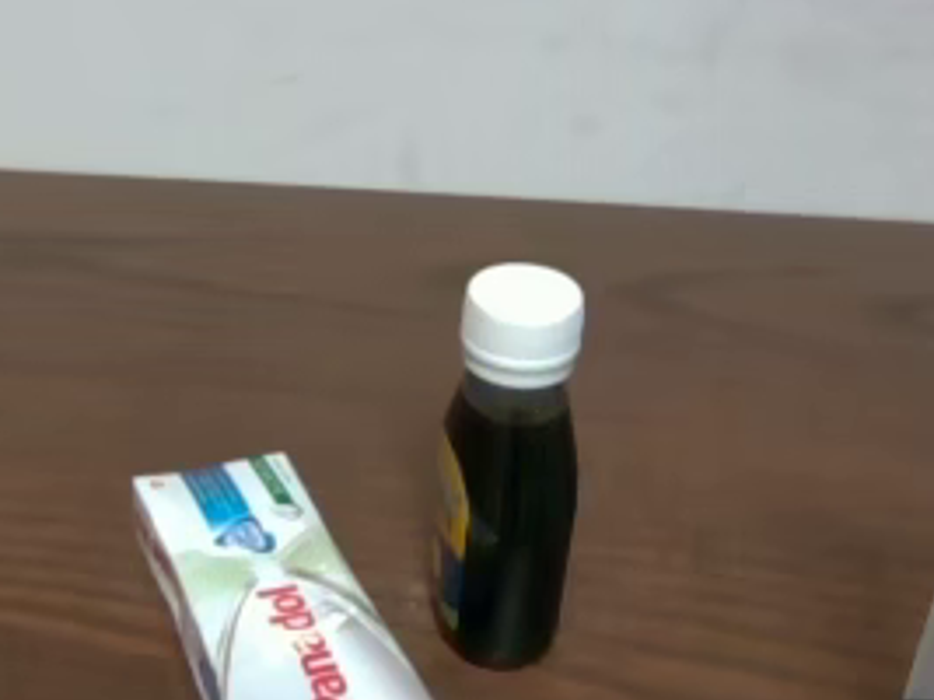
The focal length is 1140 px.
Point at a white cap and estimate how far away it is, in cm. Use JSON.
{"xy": [526, 299], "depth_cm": 27.7}
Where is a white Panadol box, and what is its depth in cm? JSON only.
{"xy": [316, 698], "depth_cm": 27.6}
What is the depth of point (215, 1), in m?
0.554
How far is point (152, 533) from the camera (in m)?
0.337
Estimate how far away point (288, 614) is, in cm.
29.9
